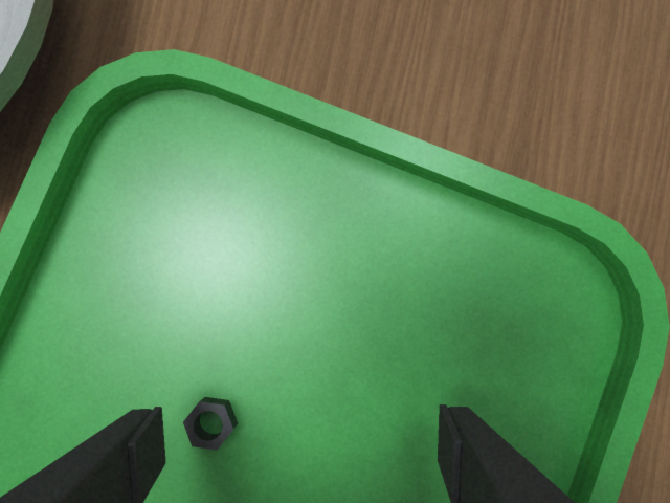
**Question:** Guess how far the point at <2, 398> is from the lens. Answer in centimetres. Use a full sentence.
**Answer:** The z-distance from the camera to the point at <2, 398> is 15.3 centimetres.

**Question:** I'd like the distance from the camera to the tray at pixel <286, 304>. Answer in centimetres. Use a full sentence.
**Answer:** Measured from the camera, the tray at pixel <286, 304> is 15.5 centimetres away.

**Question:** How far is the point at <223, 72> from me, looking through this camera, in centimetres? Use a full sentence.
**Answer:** The range from the camera to the point at <223, 72> is 14.9 centimetres.

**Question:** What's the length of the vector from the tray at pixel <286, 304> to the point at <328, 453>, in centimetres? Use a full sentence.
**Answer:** The tray at pixel <286, 304> and the point at <328, 453> are 4.7 centimetres apart.

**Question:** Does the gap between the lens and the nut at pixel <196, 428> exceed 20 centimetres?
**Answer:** no

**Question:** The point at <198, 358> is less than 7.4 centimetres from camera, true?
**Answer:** no

